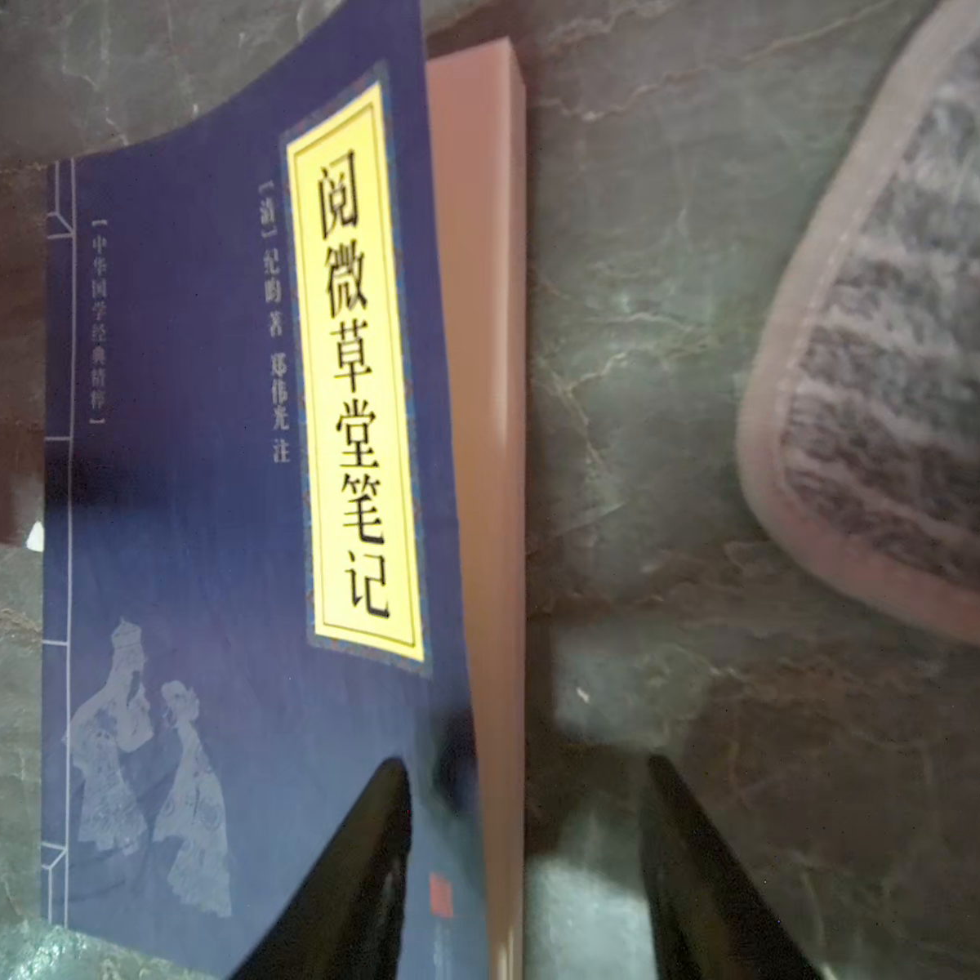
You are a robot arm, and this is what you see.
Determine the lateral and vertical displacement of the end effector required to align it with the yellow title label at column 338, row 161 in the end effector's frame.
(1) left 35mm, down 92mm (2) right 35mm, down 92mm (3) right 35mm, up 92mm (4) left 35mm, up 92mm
(4)

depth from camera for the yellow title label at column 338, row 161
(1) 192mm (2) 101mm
(2)

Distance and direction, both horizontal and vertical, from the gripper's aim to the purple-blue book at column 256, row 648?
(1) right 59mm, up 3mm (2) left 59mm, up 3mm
(2)

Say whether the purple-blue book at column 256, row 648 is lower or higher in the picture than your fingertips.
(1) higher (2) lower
(1)

